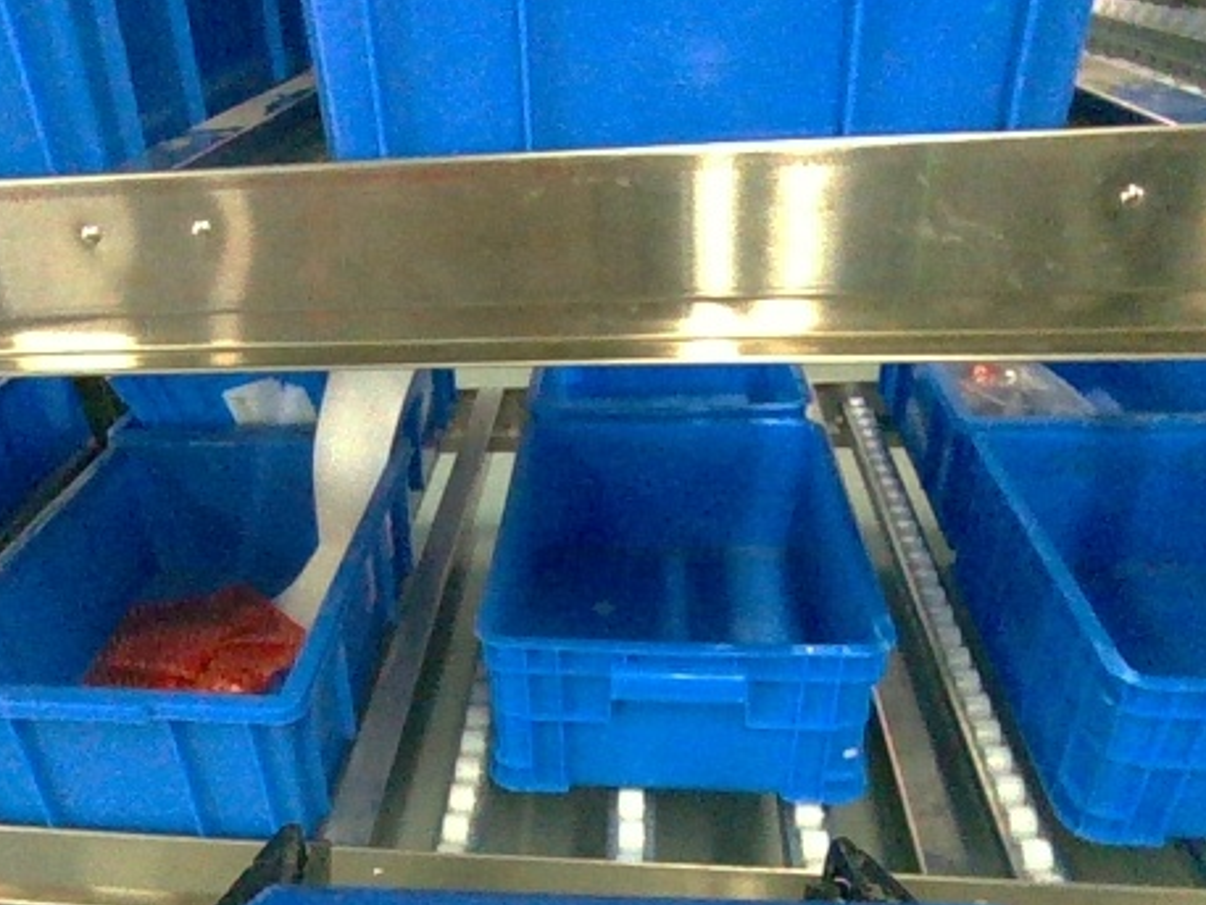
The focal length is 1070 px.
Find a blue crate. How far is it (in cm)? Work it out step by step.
Position in the image: (641, 677)
Edges: (483, 607), (886, 612)
Span in pixels = √((886 − 483)² + (612 − 607)²) = 403 px
Actual span ≈ 31.7 cm
Depth = focal length × actual span / span in pixels = 1070 × 31.7 / 403 = 84.2 cm
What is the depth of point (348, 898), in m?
0.07
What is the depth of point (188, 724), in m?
0.82
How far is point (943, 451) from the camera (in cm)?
120.8
